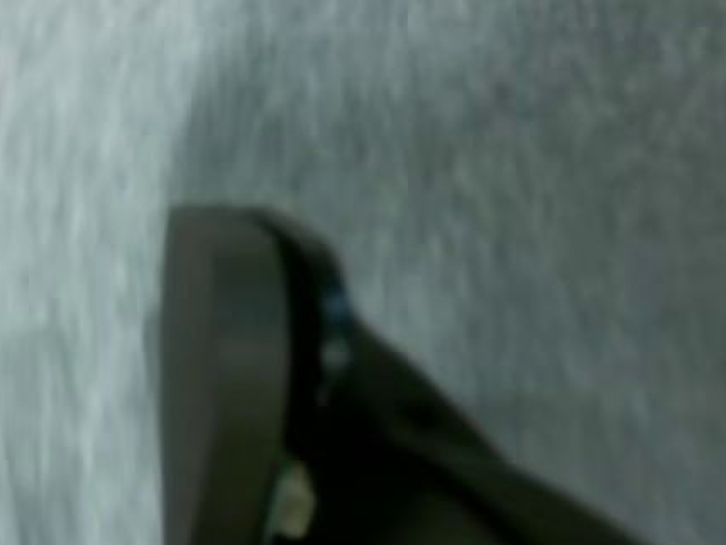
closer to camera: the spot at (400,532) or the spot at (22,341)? For the spot at (400,532) versus the spot at (22,341), closer to the camera is the spot at (400,532).
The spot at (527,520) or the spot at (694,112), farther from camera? Of the spot at (527,520) and the spot at (694,112), the more remote from the camera is the spot at (694,112).
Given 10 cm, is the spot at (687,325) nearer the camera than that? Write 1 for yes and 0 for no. 0
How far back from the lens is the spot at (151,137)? The spot at (151,137) appears at a camera distance of 19.9 cm.
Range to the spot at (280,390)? The distance between the lens and the spot at (280,390) is 9.0 cm.
